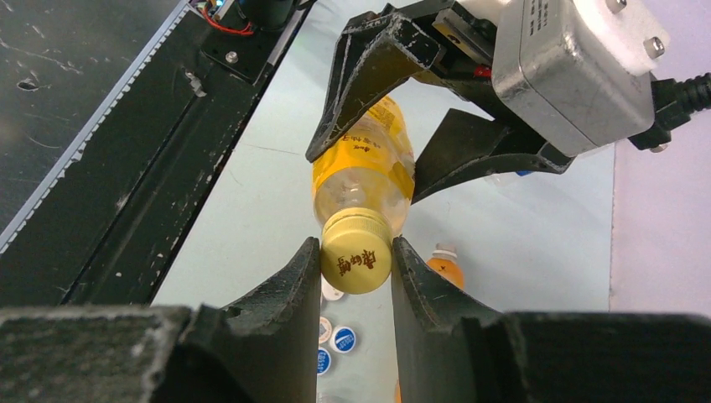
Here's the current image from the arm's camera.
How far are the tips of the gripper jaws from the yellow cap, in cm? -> 1.9
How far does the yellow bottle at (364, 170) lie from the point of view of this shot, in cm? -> 17.8
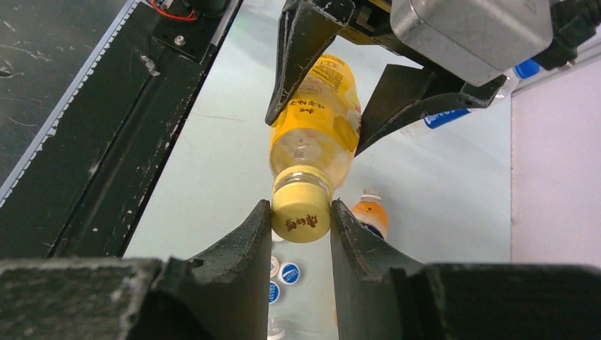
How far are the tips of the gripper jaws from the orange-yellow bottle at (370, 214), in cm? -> 31.7
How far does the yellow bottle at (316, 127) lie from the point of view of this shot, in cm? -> 17.8
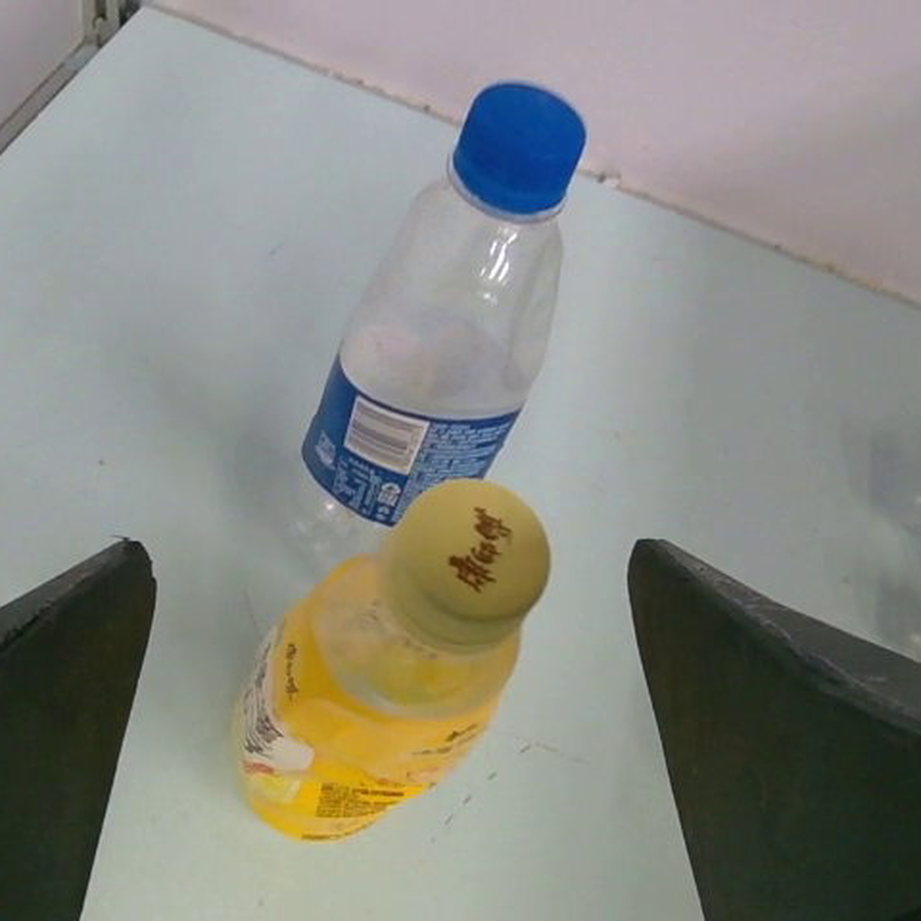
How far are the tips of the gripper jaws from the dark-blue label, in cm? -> 13.5
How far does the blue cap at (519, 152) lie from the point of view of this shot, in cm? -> 19.4
